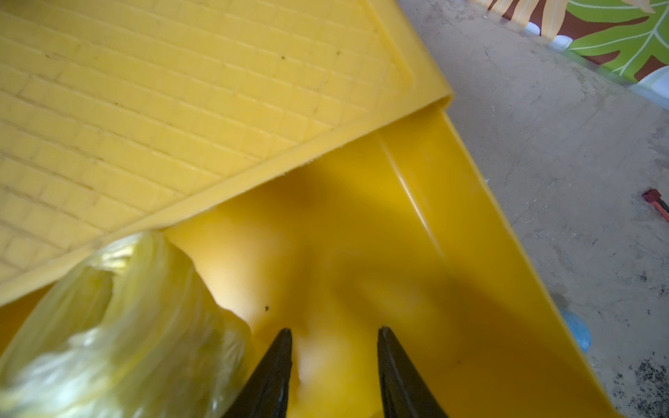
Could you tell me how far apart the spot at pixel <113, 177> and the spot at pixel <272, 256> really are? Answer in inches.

3.1

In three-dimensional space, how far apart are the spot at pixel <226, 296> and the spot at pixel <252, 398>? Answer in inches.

3.3

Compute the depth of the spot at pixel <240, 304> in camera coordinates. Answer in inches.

5.3

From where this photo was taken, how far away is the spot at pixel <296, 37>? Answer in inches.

3.6

